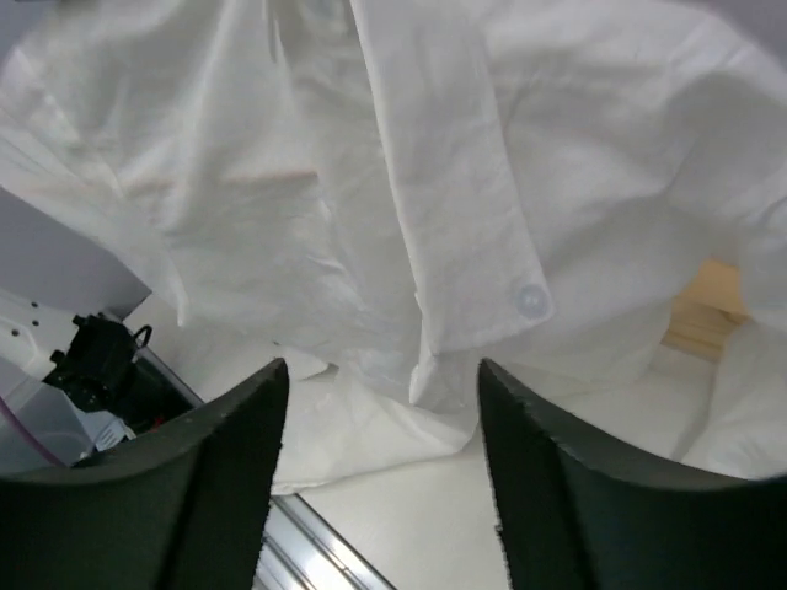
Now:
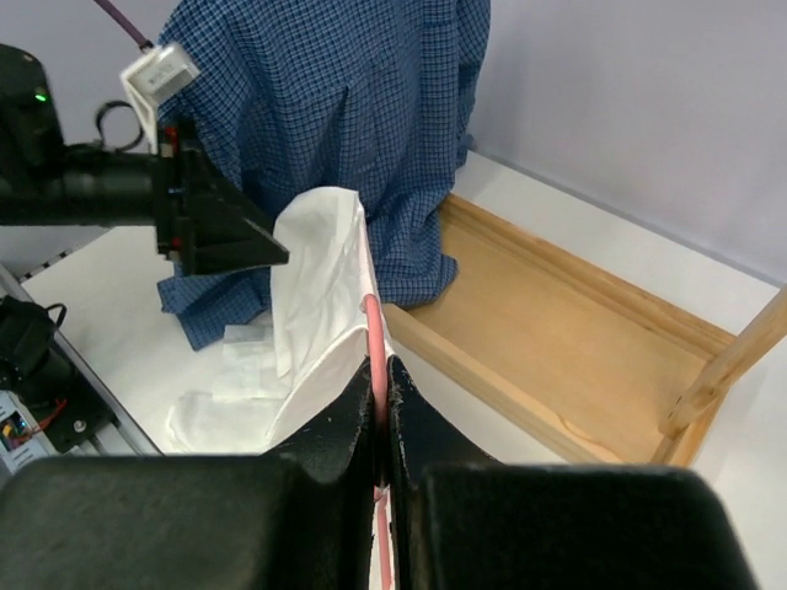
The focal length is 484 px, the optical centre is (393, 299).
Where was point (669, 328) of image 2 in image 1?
out of view
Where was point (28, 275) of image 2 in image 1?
[129, 313]
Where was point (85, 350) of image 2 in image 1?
[177, 367]
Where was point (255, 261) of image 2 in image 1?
moved
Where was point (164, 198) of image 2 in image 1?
moved
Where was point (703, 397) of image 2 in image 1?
out of view
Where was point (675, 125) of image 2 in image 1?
out of view
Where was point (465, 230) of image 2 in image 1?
hidden
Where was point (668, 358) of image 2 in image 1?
out of view
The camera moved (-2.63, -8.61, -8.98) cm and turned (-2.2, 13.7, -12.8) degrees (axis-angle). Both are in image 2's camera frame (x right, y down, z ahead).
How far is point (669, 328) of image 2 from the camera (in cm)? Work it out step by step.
In image 1: out of view, so can't triangulate
Depth by eye ≈ 60.6 cm
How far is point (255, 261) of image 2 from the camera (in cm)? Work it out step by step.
In image 1: it moved, so can't triangulate
Depth by eye ≈ 39.2 cm
